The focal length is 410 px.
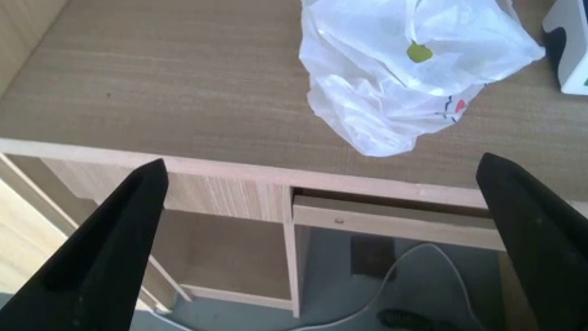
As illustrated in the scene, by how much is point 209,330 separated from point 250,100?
0.71 meters

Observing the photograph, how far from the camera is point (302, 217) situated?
18.55 inches

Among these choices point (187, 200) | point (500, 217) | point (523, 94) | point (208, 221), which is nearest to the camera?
point (500, 217)

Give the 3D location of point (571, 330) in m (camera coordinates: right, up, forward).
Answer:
(0.059, -0.035, 0.085)

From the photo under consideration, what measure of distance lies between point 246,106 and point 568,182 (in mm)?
300

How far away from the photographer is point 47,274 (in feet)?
0.26

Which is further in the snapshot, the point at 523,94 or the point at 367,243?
the point at 367,243

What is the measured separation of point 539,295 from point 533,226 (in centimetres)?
1.7

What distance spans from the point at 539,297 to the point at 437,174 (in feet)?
0.88

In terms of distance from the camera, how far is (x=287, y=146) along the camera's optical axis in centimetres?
37.3

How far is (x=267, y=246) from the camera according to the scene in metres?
0.92

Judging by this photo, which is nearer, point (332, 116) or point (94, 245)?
point (94, 245)

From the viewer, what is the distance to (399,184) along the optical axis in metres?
0.35

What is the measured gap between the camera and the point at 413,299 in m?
0.95

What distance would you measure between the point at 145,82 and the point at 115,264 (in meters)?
0.37

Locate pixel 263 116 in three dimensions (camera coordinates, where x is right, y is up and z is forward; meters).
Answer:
(-0.030, 0.047, 0.395)

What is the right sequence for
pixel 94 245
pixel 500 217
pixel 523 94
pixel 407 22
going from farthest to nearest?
pixel 523 94, pixel 407 22, pixel 500 217, pixel 94 245

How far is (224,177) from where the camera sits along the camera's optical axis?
383 millimetres

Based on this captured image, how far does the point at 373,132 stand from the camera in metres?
0.33

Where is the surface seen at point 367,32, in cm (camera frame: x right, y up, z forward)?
(5.8, 10.5, 32.7)

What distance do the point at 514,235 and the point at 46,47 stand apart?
1.695ft

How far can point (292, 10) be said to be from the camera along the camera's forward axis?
1.609ft

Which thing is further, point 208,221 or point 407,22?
point 208,221
